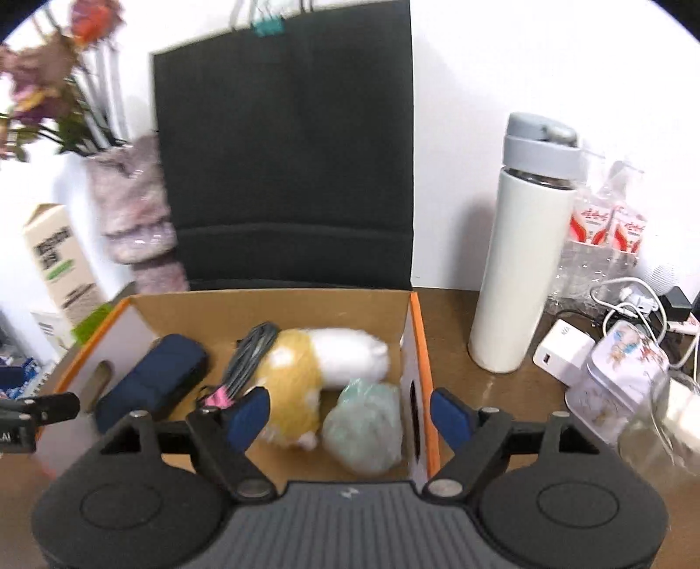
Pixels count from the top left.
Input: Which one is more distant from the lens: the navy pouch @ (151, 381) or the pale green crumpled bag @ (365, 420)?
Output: the navy pouch
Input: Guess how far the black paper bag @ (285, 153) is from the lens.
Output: approximately 24.7 cm
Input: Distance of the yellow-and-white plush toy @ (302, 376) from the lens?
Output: approximately 24.8 cm
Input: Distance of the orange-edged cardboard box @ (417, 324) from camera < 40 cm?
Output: yes
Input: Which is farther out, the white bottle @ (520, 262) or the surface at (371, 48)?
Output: the white bottle @ (520, 262)
